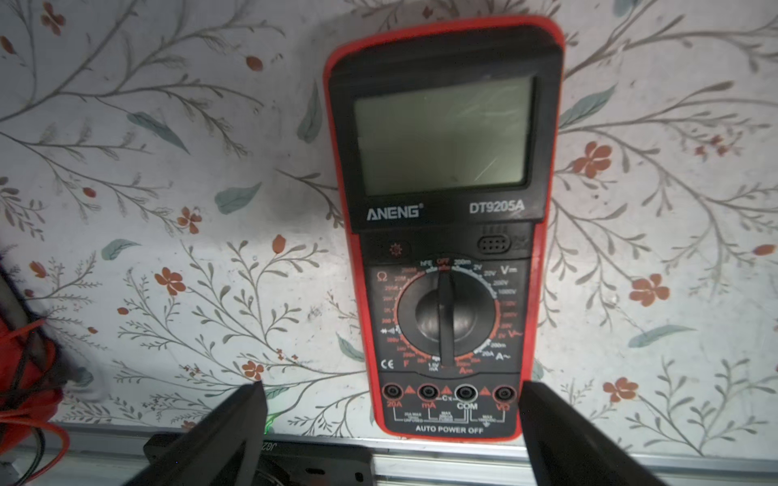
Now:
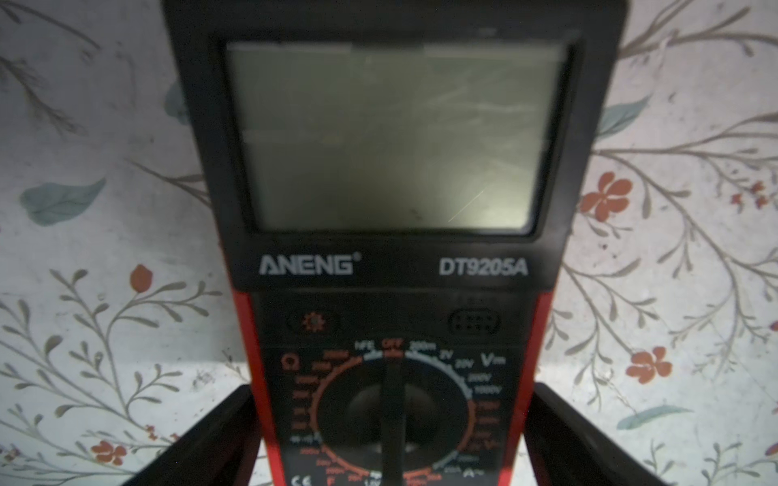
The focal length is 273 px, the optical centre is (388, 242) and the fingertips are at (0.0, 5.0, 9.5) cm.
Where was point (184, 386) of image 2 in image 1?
[302, 318]
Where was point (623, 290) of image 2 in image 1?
[617, 229]
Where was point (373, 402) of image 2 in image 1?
[434, 303]
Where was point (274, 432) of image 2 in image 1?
[371, 326]
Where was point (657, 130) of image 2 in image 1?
[625, 108]
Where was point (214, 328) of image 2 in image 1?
[322, 275]
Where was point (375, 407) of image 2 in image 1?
[435, 307]
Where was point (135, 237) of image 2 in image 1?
[276, 217]
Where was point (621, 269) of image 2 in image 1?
[612, 212]
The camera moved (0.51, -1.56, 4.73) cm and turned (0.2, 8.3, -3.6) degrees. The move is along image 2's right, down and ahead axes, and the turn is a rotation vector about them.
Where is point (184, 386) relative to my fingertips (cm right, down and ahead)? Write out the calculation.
In image 1: (302, 318)
Lens distortion: small
Without the rotation = (302, 318) rotated by (-0.2, -8.3, 3.6) degrees = (251, 316)
Shift in y = 316 - 386 = -70 px
Pixels from centre = 316 - 242 = 74 px
Depth = (focal length * move down - pixels from centre * move ahead) / shift = (273 * (-1.56) - 74 * 4.73) / (-70) = (-425.88 - 350.02) / (-70) = -775.9 / (-70) = 11.1 cm
Right of the camera ≈ -8.3 cm
Down from the camera ≈ 5.5 cm
From the fingertips = (right, down, depth) - fingertips = (-8.3, 5.5, 11.1) - (0.0, 5.0, 9.5) = (-8.3, 0.5, 1.6) cm
Would closing now pinch that exact spot? no
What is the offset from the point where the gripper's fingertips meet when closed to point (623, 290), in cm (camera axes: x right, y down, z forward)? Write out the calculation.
In image 1: (617, 229)
Lens distortion: small
Without the rotation = (617, 229) rotated by (-0.2, -8.3, 3.6) degrees = (557, 243)
Shift in x = 557 - 623 = -66 px
Pixels from centre = 557 - 388 = 169 px
Depth = (focal length * move right - pixels from centre * move ahead) / shift = (273 * 0.51 - 169 * 4.73) / (-66) = (139.23 - 799.37) / (-66) = -660.14 / (-66) = 10.0 cm
Right of the camera ≈ 8.6 cm
Down from the camera ≈ 1.6 cm
From the fingertips = (right, down, depth) - fingertips = (8.6, 1.6, 10.0) - (0.0, 5.0, 9.5) = (8.6, -3.4, 0.5) cm
Would closing now pinch that exact spot? no
